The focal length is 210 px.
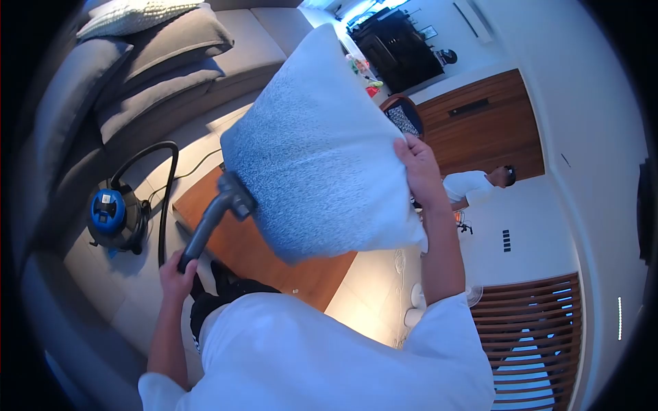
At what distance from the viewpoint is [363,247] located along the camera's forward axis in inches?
14.39

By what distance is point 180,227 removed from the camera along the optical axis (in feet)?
3.354

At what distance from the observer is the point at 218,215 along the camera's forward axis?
1.264 feet

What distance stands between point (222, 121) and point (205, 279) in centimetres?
112.9

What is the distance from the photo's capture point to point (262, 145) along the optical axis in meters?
0.373

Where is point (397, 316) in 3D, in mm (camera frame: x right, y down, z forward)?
(808, 1307, 2316)

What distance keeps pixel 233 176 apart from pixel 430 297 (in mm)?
488

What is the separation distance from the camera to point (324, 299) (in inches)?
46.57

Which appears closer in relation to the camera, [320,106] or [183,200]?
[320,106]

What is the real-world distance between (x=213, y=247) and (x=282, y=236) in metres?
0.579

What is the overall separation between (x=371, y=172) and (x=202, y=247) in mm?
363

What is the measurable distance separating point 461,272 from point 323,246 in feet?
0.924

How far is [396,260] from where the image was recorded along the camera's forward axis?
2.546m

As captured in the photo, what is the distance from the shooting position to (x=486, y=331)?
2148 mm

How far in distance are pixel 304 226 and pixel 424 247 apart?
0.741 ft

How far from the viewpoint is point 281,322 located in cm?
29.2

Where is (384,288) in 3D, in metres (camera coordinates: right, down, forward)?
(0.585, 0.880, 2.248)

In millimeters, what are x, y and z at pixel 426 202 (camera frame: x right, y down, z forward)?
(155, -16, 328)

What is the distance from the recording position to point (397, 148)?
12.26 inches
